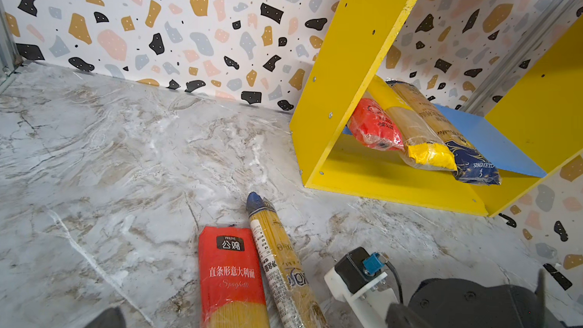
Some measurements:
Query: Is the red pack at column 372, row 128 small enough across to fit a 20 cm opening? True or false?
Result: True.
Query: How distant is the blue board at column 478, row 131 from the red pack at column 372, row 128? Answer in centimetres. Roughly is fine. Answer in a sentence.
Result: It's about 42 cm.
